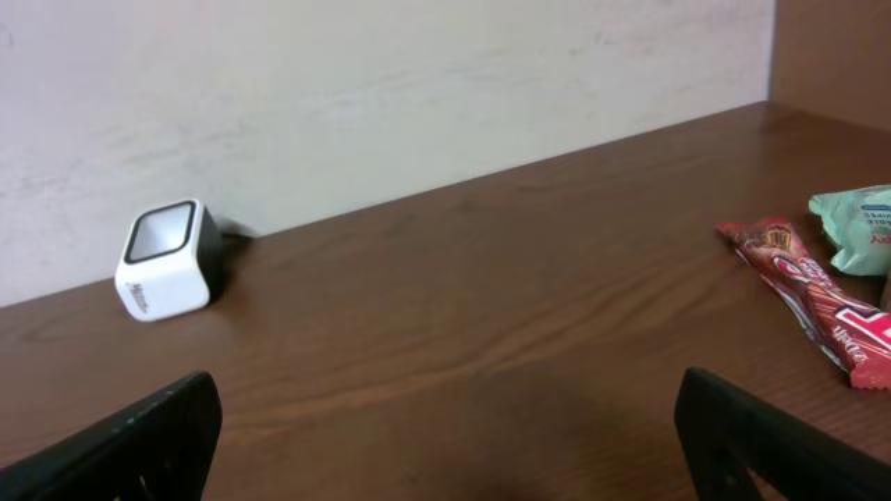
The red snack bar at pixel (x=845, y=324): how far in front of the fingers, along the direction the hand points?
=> 15.8cm
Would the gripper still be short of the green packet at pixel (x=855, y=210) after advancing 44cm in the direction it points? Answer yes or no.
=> no
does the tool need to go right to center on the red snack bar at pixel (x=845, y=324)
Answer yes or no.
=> yes
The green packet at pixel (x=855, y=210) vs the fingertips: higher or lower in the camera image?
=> higher
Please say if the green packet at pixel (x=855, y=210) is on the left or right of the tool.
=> right
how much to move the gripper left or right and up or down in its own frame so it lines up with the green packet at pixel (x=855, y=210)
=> 30.6cm to the right, then 4.1cm down
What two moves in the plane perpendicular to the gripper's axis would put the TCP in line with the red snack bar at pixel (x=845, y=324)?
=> 24.5cm to the right, then 8.4cm down
